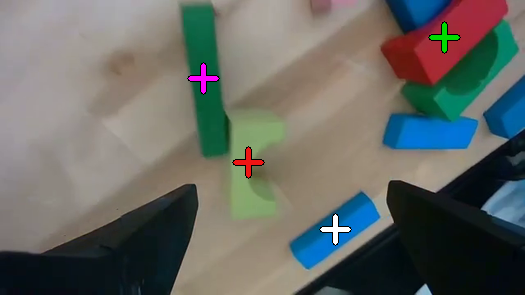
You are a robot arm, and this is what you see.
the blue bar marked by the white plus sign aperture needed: 2.7 cm
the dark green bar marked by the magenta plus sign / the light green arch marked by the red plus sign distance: 5.0 cm
